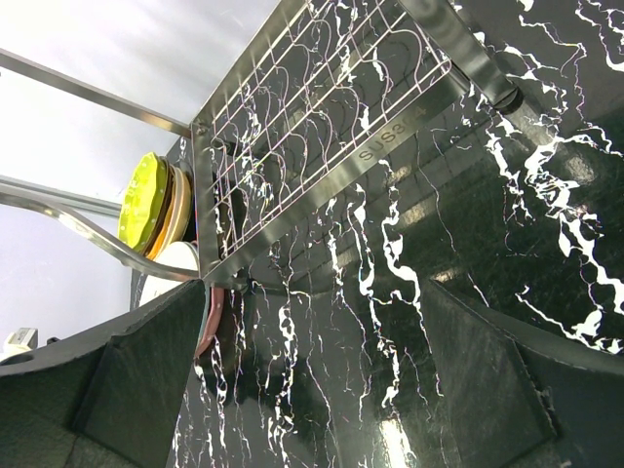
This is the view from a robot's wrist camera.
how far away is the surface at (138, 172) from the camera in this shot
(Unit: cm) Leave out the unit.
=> 75.5
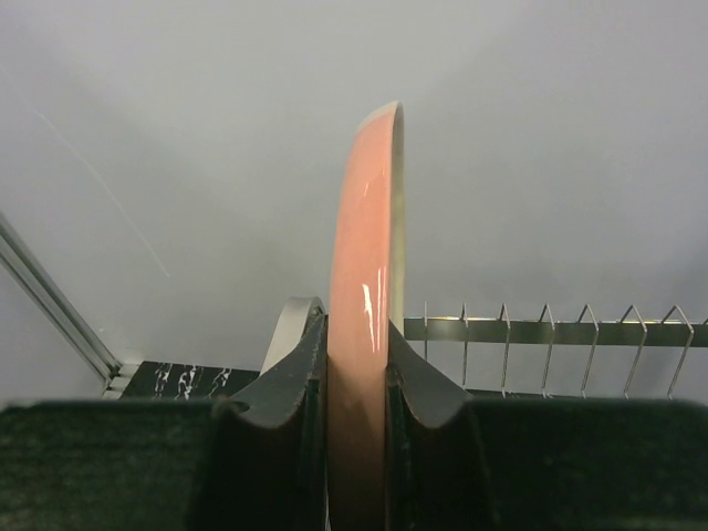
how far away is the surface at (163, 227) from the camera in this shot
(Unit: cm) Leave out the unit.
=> 56.7
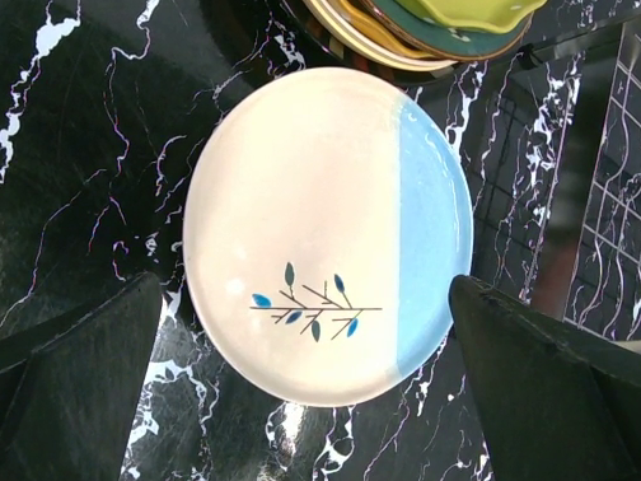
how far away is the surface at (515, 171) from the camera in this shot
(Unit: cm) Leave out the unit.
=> 45.0
